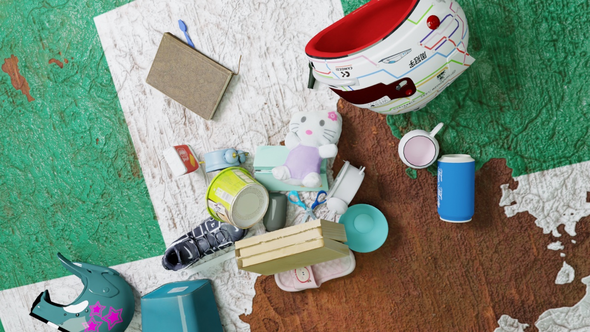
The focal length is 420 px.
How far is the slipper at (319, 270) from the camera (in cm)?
109.0
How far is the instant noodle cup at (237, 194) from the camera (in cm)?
104.2
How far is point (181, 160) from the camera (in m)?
1.080
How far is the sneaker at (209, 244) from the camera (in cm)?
110.2
